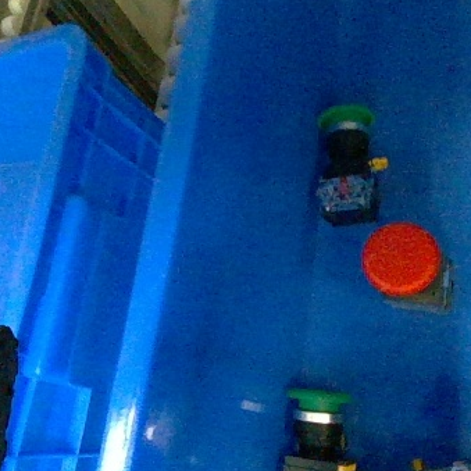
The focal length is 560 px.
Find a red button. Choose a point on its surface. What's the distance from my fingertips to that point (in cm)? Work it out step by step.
Where the fingertips would meet: at (237, 339), depth ≈ 10.2 cm
Red button: at (402, 254), depth ≈ 27.9 cm
Ahead = object depth - fingertip depth = 27.9 - 10.2 = 17.7 cm
Right of the fingertips ≈ 9.9 cm
Down from the fingertips ≈ -0.5 cm
Straight-line distance = √(ahead² + right² + down²) = √(17.7² + 9.9² + (-0.5)²) = 20.3 cm
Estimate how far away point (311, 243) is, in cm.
37.1
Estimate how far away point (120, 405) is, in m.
0.221
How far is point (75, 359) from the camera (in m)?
0.312
